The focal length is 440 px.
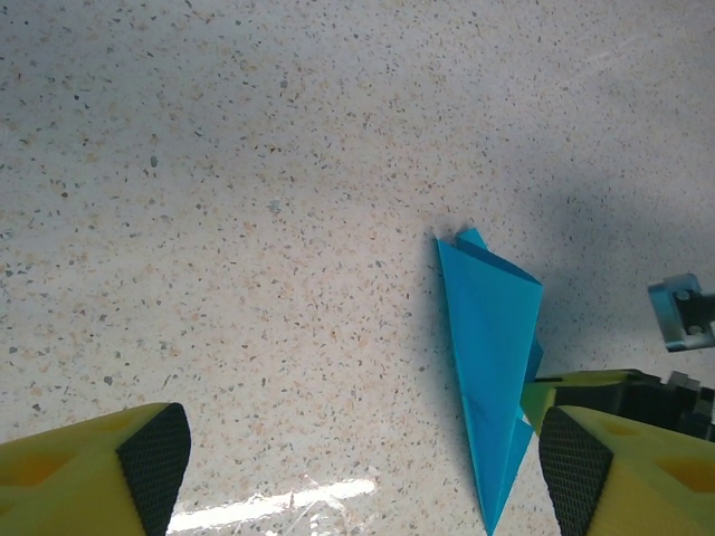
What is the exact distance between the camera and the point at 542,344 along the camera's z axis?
338mm

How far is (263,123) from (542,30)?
0.871 ft

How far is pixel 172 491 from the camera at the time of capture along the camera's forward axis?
0.088 metres

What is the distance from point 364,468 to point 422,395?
5.8 cm

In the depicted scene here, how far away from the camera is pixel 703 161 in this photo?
1.579 feet

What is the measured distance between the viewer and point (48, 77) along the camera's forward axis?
193 millimetres

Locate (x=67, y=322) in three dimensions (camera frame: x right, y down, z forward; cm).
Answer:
(-12.9, 2.4, 19.1)

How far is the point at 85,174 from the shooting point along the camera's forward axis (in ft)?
0.649

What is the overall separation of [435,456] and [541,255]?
174 millimetres

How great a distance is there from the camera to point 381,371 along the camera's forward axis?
0.267m

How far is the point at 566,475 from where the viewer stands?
82mm

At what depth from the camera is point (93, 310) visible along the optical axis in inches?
7.73

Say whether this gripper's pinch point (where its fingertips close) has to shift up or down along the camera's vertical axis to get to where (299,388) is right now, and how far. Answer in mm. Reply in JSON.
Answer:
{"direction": "down", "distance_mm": 33}

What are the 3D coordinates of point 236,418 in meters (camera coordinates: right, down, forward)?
(-0.063, 0.078, 0.224)

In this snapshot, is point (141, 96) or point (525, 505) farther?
point (525, 505)

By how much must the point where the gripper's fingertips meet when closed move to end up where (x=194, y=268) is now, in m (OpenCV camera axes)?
(-0.083, -0.034, 0.125)

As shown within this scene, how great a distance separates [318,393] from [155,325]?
0.312ft

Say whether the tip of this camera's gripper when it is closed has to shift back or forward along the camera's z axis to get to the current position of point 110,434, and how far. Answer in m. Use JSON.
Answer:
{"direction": "back", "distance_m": 0.019}

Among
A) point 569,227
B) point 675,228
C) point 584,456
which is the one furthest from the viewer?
point 675,228

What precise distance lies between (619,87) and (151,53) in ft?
1.336

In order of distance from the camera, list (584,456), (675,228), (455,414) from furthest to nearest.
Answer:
1. (675,228)
2. (455,414)
3. (584,456)

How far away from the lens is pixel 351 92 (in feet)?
0.878

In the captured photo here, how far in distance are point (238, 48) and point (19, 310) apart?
0.549 feet

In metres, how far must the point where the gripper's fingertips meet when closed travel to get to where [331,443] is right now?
0.170

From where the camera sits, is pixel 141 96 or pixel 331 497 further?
pixel 331 497

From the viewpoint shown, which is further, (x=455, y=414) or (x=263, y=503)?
(x=455, y=414)

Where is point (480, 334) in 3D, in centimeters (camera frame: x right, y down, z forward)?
(7.7, 4.2, 27.2)
